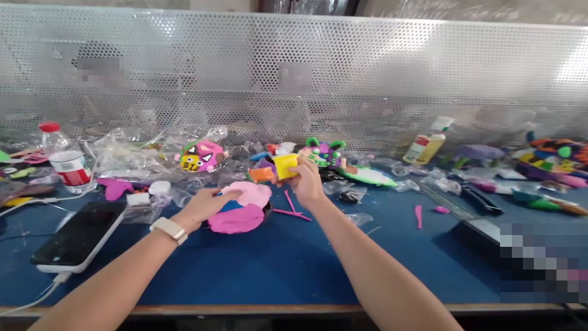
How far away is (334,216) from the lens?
16.95 inches

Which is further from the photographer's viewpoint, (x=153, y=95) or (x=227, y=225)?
(x=153, y=95)

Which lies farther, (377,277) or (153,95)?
(153,95)

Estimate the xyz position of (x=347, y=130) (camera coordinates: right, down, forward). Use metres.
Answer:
(0.262, -0.239, 1.297)

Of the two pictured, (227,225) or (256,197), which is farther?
(256,197)

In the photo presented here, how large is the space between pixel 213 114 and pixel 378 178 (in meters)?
0.838

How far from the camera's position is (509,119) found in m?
1.119

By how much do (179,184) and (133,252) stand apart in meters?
0.299

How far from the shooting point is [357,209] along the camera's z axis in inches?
23.99

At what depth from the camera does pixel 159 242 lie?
317 millimetres

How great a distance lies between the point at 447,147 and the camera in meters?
1.080

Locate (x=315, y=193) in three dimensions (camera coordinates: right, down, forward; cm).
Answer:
(3.6, 6.8, 44.5)

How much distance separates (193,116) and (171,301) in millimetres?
1066

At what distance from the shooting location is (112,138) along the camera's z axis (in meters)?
0.544

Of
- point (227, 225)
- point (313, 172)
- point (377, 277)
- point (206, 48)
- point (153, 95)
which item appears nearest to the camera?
point (377, 277)

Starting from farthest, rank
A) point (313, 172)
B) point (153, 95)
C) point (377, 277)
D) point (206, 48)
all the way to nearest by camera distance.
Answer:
point (153, 95) → point (206, 48) → point (313, 172) → point (377, 277)

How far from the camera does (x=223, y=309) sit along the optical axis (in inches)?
12.16

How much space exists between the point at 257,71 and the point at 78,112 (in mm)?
907

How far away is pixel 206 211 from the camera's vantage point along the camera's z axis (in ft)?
1.292

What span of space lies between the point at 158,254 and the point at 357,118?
3.927 feet

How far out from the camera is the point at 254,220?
439mm

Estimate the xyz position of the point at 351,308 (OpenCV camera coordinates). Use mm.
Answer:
(78, 276, 368)

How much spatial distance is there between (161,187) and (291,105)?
2.994ft
